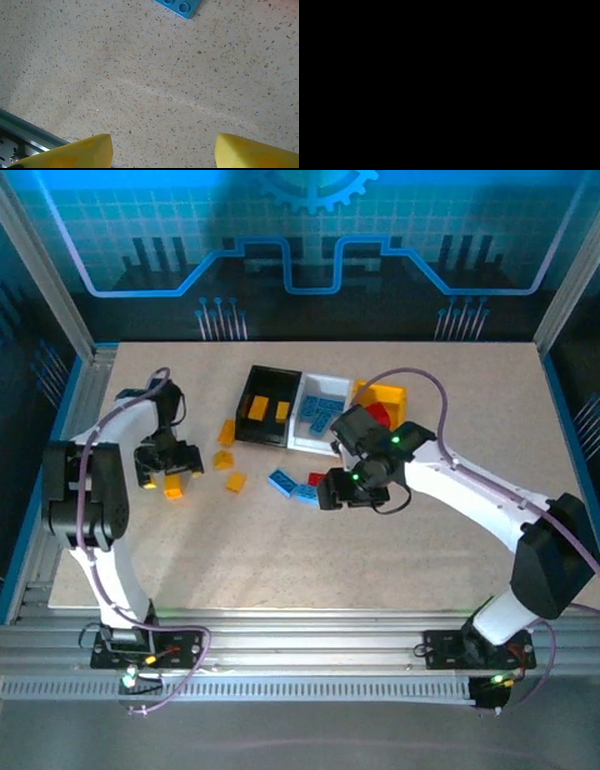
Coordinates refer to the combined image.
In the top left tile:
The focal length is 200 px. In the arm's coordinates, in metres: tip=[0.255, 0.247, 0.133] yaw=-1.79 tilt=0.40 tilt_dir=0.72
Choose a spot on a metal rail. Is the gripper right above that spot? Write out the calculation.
Metal rail: pixel (29, 136)
Spot straight below the gripper: (201, 78)
Gap right in the image ≈ -0.287 m
Gap up in the image ≈ -0.125 m
Image right, in the arm's axes = (cos(yaw), sin(yaw)) = (cos(-1.79), sin(-1.79)) = (-0.217, -0.976)
Image up, in the arm's axes = (-sin(yaw), cos(yaw)) = (0.976, -0.217)
Move = gap right × image right + gap up × image up = -0.287 × (-0.217, -0.976) + (-0.125) × (0.976, -0.217) = (-0.060, 0.307) m
Target = tip + move = (0.255, 0.247) + (-0.060, 0.307) = (0.195, 0.554) m
Length of the move = √((-0.060)² + 0.307²) = 0.313 m
Lined up (within 0.02 m)? 0.313 ≥ 0.02, so no
